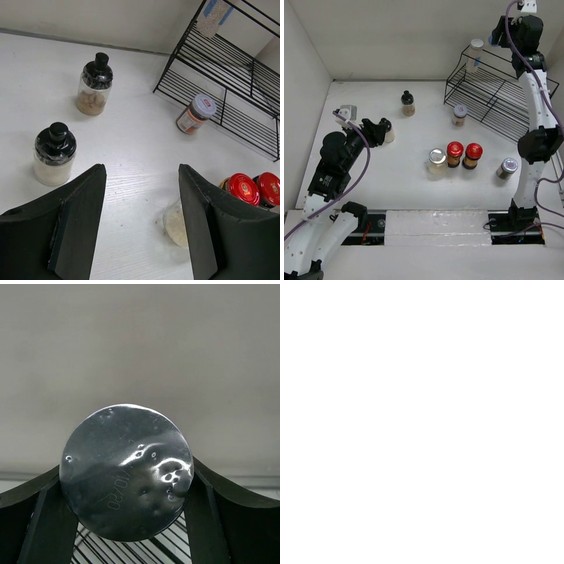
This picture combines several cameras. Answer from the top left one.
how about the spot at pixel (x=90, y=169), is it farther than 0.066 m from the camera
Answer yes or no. yes
